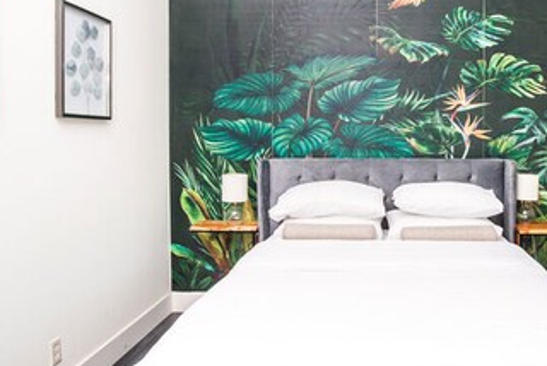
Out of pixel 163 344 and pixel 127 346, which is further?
pixel 127 346

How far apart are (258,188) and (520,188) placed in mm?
1700

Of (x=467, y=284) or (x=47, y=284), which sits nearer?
(x=467, y=284)

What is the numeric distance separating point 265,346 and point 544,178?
2615 mm

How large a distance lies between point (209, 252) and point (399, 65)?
5.92 ft

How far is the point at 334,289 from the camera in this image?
2.14 metres

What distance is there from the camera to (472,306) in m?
1.85

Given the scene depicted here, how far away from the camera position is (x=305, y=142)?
3.69m

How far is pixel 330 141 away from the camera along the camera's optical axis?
12.0ft

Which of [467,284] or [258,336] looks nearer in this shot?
[258,336]

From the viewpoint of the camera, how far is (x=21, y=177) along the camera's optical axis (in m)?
2.37

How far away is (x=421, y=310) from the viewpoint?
1850mm

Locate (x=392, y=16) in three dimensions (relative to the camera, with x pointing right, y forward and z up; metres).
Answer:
(0.80, 3.53, 1.12)

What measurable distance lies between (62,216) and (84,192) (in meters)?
0.22

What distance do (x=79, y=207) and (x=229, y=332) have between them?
4.44ft

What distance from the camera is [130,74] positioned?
3347 millimetres

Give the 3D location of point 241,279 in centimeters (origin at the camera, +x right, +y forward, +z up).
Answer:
(-12, 236, -40)

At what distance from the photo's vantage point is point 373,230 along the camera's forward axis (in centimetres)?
305

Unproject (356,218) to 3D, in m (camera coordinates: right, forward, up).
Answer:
(0.50, 3.20, -0.21)

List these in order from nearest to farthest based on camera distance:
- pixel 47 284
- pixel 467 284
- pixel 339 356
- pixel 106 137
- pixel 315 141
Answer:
pixel 339 356 → pixel 467 284 → pixel 47 284 → pixel 106 137 → pixel 315 141

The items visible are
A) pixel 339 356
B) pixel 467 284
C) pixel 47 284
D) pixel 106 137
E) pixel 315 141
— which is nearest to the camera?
pixel 339 356

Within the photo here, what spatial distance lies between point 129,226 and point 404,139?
178 centimetres

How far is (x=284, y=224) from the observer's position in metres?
3.20
